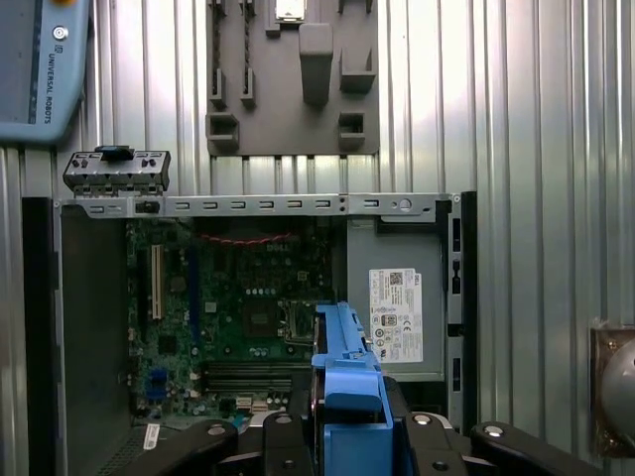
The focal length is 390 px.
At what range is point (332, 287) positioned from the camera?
459 mm

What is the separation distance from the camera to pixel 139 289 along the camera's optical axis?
45.8 cm

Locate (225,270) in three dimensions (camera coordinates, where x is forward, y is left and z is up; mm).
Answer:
(461, 108, -32)

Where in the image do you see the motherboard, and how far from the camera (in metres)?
[249, 298], 0.461 metres

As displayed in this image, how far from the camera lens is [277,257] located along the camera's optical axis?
0.460 meters

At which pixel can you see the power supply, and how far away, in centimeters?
(397, 317), 32.1 centimeters

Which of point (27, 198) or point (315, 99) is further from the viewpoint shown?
point (315, 99)

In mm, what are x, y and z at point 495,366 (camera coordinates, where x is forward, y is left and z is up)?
(482, -220, -152)

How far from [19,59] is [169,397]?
1.405ft

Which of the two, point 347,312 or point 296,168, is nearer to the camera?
point 347,312

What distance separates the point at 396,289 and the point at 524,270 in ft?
0.814

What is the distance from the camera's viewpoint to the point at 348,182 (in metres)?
0.479

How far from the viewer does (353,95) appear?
1.548 ft

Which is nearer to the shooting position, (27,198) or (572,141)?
(27,198)

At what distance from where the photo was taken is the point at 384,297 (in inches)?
12.64

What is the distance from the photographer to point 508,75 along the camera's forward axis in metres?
0.478

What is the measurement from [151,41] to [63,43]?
9.4 centimetres

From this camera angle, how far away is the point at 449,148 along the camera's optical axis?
47.9 cm

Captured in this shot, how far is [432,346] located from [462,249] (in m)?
0.083
